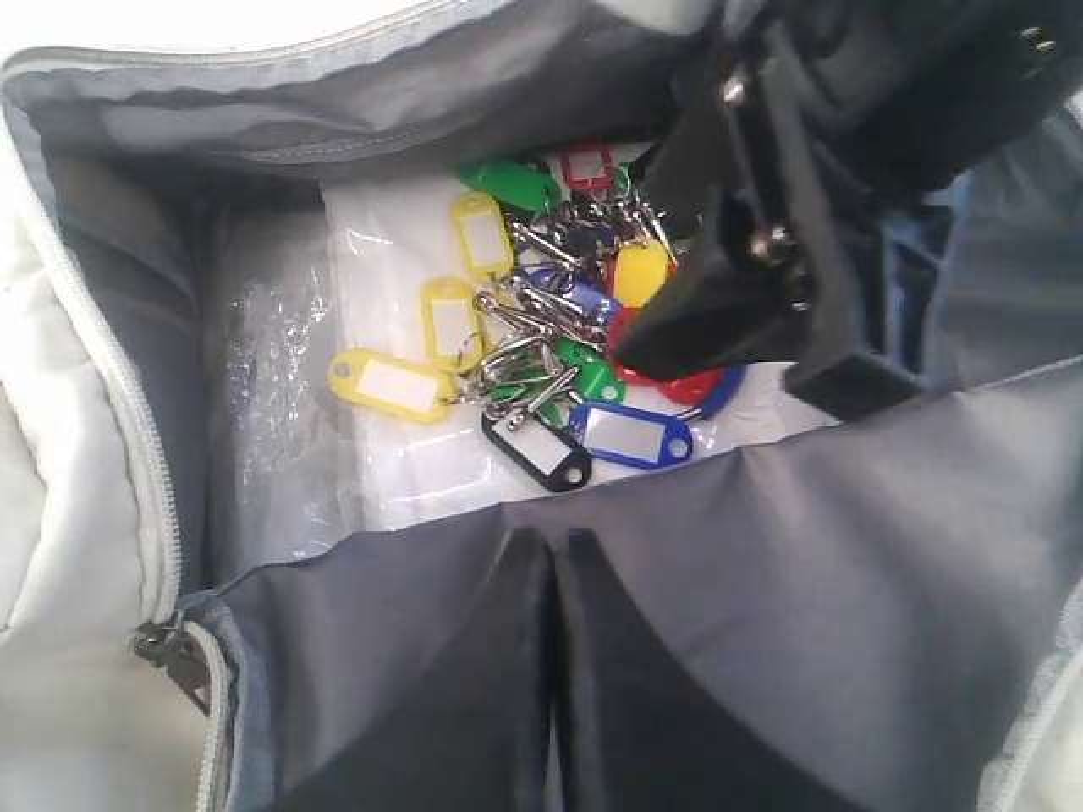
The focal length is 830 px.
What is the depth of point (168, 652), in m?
0.21
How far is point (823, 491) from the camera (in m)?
0.26
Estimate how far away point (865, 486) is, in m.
0.26
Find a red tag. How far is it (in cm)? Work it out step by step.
Position in the image: (588, 161)
Edge pixels: (562, 167), (611, 167)
Span in the image = 611 - 562 = 49 px
Real span: about 2.3 cm
Depth = focal length * real span / span in the image = 830 * 2.3 / 49 = 39.0 cm
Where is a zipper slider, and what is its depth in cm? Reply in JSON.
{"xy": [166, 647], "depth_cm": 20.9}
